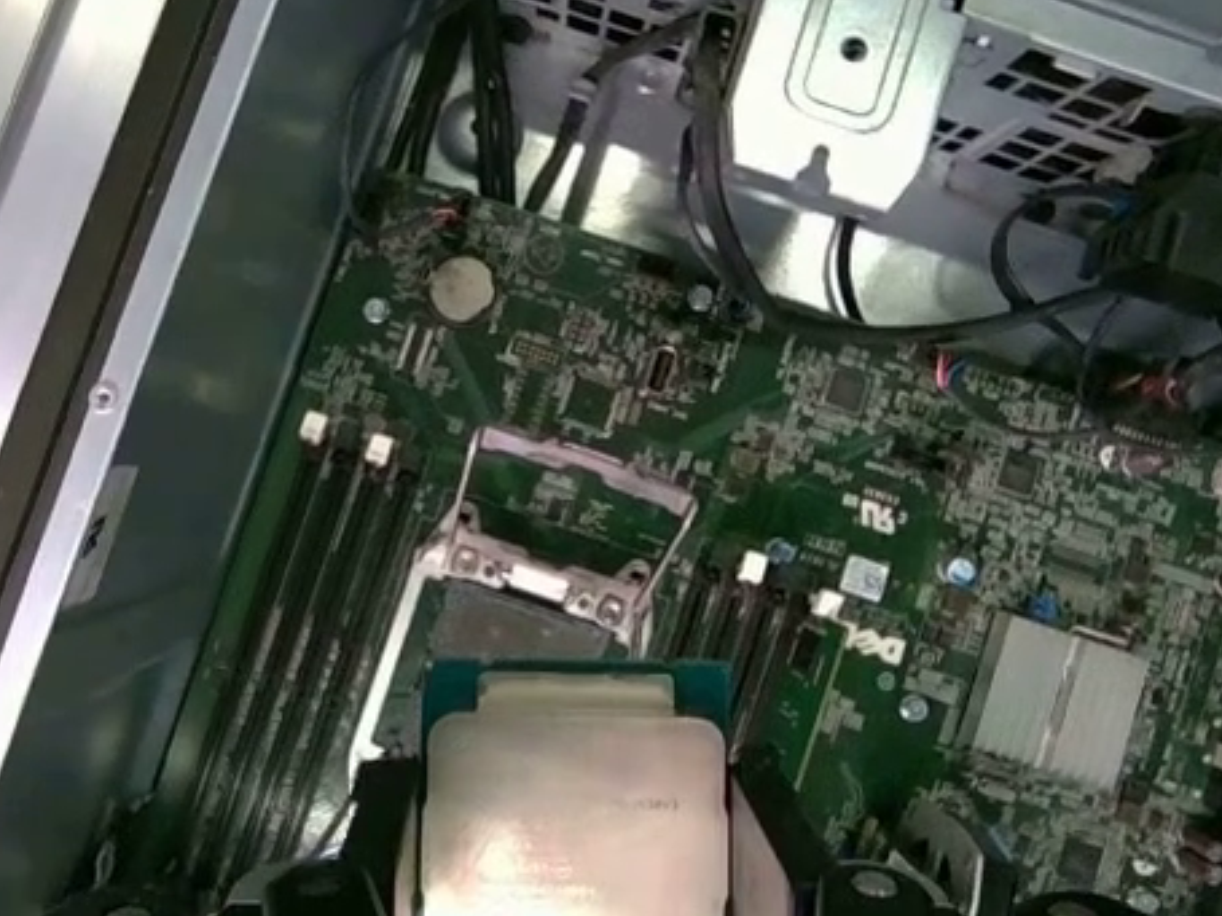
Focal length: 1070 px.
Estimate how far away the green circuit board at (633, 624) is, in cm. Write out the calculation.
Physical span ≈ 30.1 cm
Edge pixels: (247, 517), (1205, 783)
Apparent span = √((1205 - 247)² + (783 - 517)²) = 994 px
Distance from the camera = focal length × physical span / apparent span = 1070 × 30.1 / 994 = 32.4 cm
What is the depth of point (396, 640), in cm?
32.2
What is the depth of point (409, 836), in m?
0.133
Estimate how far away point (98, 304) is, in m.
0.182
